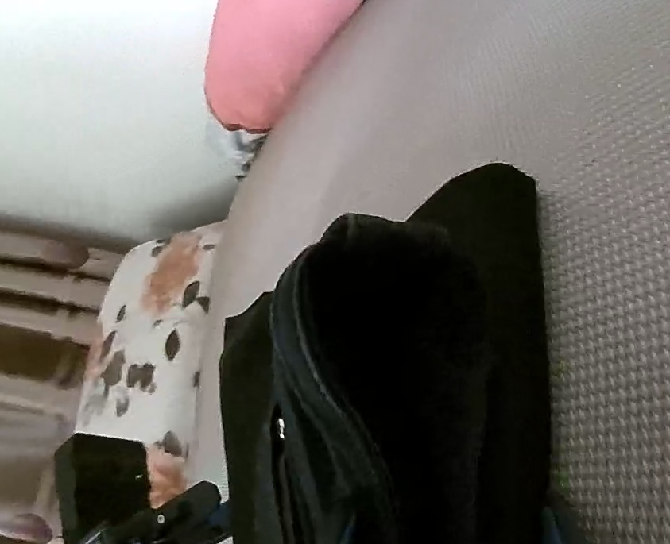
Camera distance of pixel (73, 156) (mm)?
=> 913 millimetres
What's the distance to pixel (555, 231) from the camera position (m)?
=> 0.130 metres
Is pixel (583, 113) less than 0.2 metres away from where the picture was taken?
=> Yes
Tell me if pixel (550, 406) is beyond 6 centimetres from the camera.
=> Yes
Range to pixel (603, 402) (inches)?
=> 3.9 inches
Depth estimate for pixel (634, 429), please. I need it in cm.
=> 8.8 centimetres
